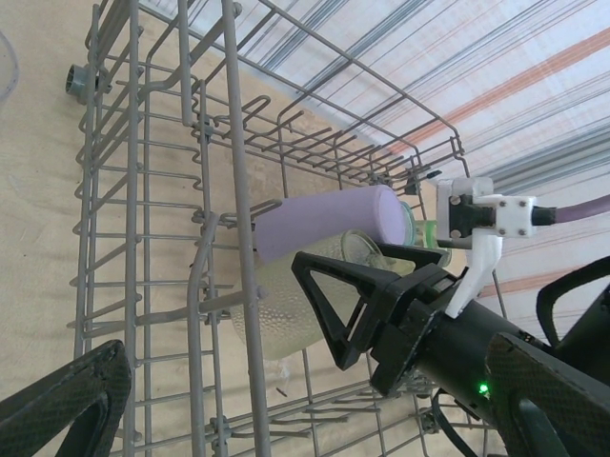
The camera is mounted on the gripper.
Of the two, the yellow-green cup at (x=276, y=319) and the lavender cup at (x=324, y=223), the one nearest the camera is the yellow-green cup.
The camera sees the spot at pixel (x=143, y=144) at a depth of thirty-eight centimetres.
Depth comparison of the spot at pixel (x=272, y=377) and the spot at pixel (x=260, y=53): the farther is the spot at pixel (x=260, y=53).
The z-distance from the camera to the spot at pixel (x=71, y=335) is twenty-nine centimetres.
